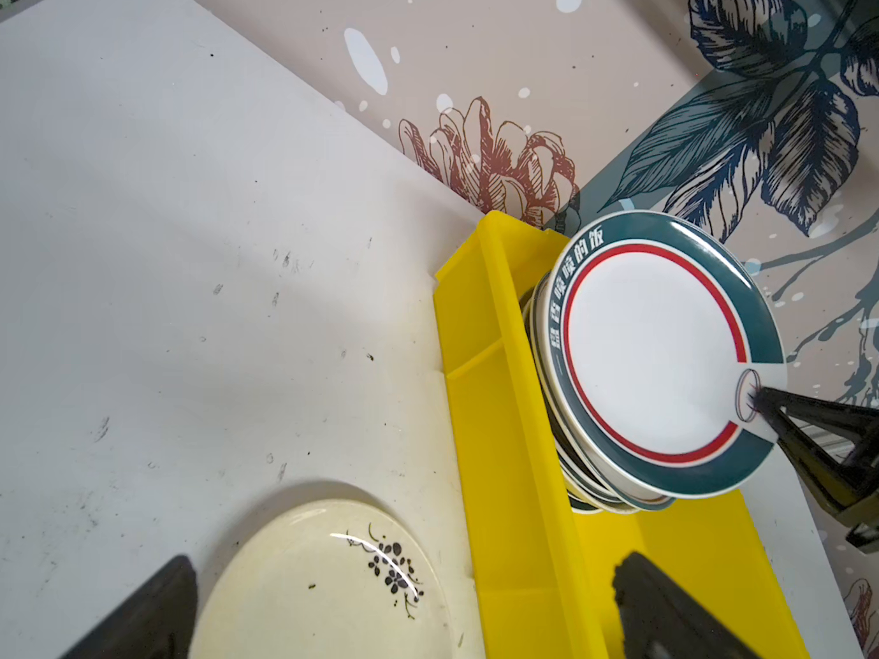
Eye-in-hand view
- gripper advance needed to reach the cream floral plate located at (325, 617) (centimeters): 8.8
- sideways offset of the yellow plastic bin located at (497, 420) from fingertips (centimeters; count right as positive): +6.9
- the cream floral plate located at (325, 617) horizontal offset from tool tip (centimeters; count right as positive): -4.3
- TCP vertical move in camera frame for the cream floral plate located at (325, 617): down
